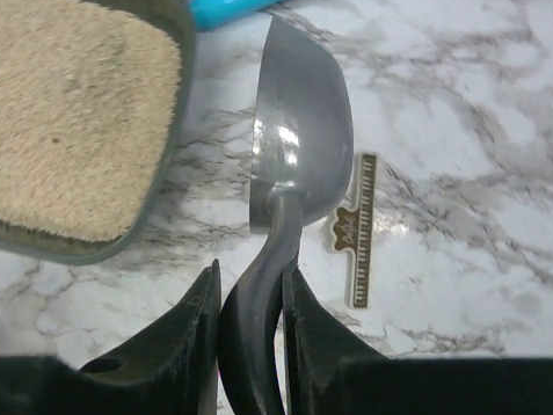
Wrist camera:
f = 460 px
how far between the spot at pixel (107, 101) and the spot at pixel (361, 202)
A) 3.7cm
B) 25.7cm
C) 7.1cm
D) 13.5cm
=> B
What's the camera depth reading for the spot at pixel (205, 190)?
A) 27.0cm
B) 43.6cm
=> B
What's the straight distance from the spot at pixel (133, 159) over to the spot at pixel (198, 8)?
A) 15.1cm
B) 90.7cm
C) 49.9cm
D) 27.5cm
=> A
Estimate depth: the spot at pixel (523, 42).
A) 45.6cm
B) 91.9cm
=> A
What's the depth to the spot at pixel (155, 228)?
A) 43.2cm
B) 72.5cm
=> A
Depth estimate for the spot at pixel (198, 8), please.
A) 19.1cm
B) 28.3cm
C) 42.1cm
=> C
